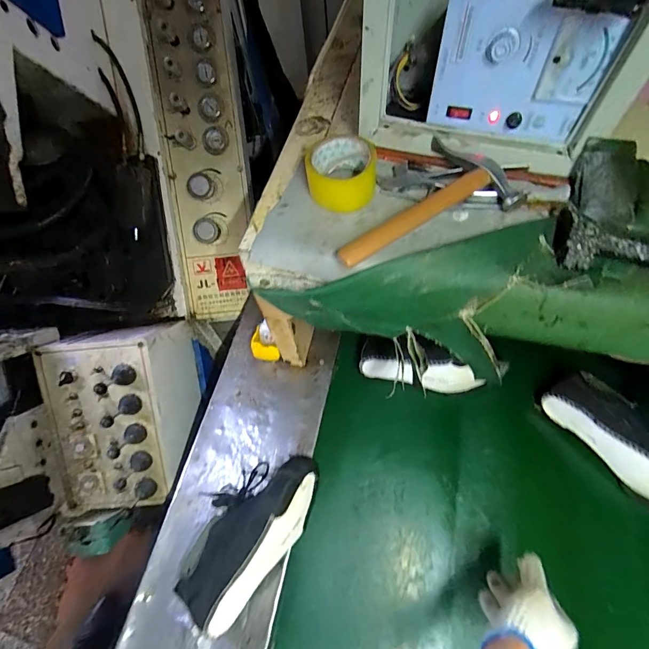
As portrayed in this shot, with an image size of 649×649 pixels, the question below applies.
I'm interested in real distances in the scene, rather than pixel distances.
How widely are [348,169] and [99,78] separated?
0.651 m

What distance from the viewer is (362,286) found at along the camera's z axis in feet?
1.471

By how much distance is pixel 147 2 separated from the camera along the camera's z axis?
0.844 m

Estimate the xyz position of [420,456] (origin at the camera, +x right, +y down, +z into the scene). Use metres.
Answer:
(0.181, 0.248, 0.690)

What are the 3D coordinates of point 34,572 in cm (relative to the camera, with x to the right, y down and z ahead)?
(-97.2, 83.3, 123.2)

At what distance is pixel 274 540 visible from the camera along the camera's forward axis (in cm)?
54.6

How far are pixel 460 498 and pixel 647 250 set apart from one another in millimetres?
478

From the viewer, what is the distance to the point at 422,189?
0.486 meters

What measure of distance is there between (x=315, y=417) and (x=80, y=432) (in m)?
0.465

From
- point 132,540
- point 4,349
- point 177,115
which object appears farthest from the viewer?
point 132,540

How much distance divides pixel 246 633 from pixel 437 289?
562mm

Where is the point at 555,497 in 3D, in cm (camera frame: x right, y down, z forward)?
(43.3, 32.4, 68.9)

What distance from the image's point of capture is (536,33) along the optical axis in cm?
39.6

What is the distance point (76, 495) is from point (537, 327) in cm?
88.0

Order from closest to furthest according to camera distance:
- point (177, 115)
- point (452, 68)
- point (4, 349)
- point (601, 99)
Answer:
point (601, 99) < point (452, 68) < point (4, 349) < point (177, 115)

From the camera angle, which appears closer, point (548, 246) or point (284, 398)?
point (548, 246)

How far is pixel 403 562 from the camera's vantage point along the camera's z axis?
2.035 feet

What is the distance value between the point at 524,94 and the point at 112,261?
82.0cm

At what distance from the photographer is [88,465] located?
2.407 feet

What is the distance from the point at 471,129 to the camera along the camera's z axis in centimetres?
48.5

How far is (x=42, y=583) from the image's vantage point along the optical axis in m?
1.215

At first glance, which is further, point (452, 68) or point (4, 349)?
point (4, 349)

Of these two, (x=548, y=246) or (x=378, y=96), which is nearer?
(x=548, y=246)
